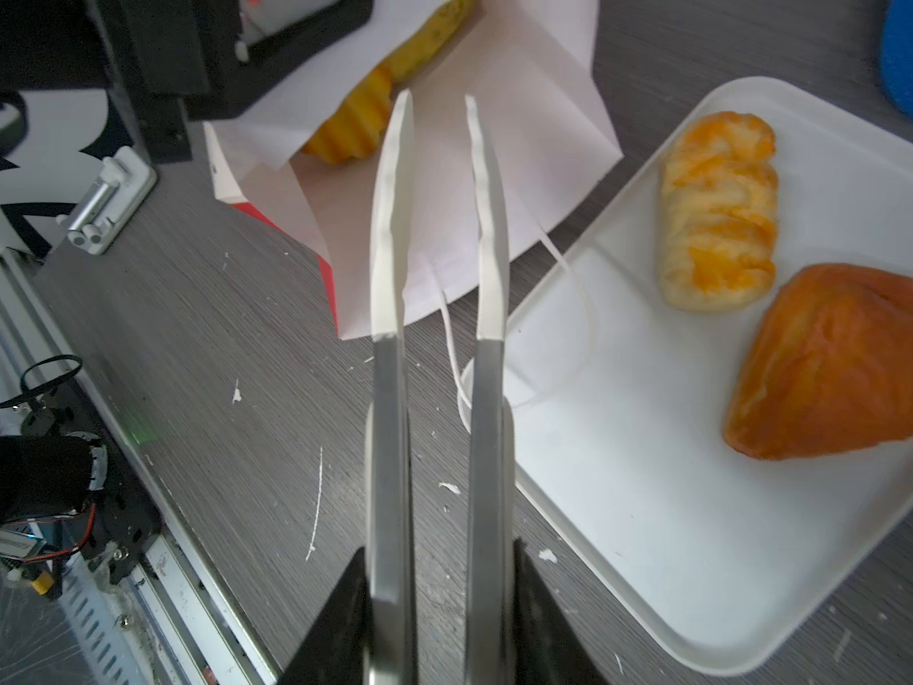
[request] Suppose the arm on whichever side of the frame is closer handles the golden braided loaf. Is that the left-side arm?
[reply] No.
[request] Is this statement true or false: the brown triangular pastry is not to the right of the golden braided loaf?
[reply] False.
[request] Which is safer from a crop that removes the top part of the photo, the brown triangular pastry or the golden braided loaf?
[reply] The brown triangular pastry.
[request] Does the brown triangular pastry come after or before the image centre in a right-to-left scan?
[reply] Before.
